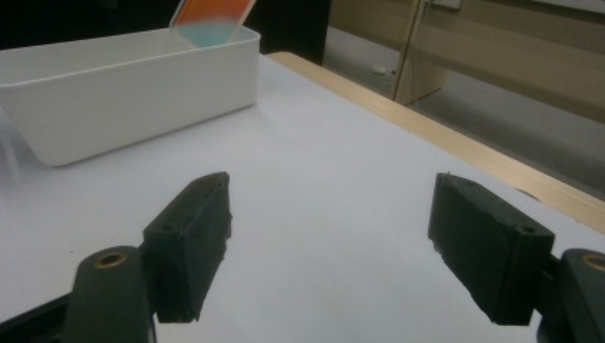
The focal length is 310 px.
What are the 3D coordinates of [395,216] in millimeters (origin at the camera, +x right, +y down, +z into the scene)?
(90, 43, 296)

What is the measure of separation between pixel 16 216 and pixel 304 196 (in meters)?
0.256

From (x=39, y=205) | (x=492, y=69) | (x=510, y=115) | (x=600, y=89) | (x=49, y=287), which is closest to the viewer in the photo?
(x=49, y=287)

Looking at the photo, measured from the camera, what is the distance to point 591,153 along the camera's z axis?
1671 millimetres

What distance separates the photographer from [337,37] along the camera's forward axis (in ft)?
9.531

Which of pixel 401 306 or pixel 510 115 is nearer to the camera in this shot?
pixel 401 306

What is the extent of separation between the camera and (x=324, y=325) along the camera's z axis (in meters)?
0.215

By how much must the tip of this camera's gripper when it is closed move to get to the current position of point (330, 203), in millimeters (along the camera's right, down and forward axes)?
(19, 25, 193)

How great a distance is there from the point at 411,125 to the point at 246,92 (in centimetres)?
25.2

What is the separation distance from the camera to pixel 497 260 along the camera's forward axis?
7.0 cm

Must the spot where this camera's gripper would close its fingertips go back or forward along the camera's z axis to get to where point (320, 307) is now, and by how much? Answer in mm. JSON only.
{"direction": "forward", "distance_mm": 112}

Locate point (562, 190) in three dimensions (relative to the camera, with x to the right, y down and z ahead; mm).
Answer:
(313, 23, 369)

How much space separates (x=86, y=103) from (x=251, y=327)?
0.266m

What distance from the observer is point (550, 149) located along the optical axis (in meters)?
1.685

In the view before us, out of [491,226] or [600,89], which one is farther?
[600,89]

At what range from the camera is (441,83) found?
7.145ft

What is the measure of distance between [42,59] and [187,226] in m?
0.418

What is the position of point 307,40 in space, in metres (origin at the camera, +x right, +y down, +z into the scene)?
(0.025, -0.568, 1.349)

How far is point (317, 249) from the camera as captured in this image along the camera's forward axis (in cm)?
26.3

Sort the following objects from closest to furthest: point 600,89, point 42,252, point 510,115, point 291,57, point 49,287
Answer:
point 49,287
point 42,252
point 291,57
point 600,89
point 510,115

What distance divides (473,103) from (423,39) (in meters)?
0.703

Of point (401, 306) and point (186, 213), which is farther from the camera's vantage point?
point (401, 306)

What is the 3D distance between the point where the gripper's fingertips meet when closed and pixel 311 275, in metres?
0.151

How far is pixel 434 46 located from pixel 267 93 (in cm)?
147.5

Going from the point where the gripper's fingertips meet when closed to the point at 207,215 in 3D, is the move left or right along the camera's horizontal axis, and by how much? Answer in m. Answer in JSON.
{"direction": "left", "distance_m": 0.033}

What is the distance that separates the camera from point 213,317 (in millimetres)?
214

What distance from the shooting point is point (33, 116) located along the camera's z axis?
28.5cm
